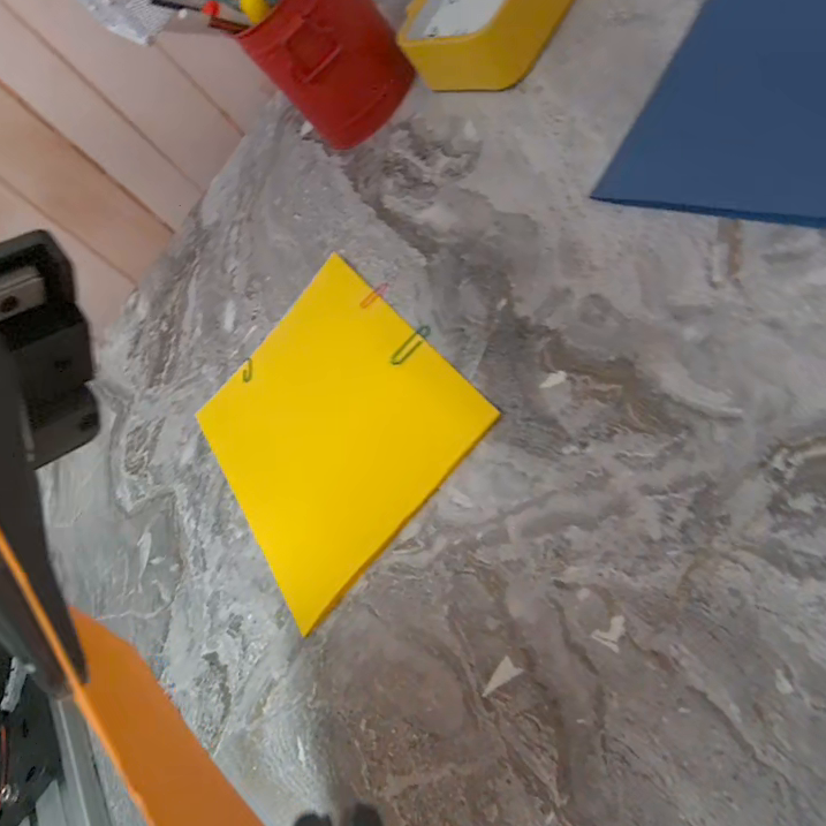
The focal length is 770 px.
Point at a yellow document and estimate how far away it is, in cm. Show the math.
Location: (343, 422)
Opposite edges: (251, 527), (420, 331)
Apparent size = sqrt((420 - 251)^2 + (527 - 331)^2) = 259 px
Physical size ≈ 15.2 cm
Distance = focal length * physical size / apparent size = 770 * 15.2 / 259 = 45.2 cm
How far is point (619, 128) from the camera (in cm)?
42.2
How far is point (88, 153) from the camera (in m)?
0.717
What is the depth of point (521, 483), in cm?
36.2
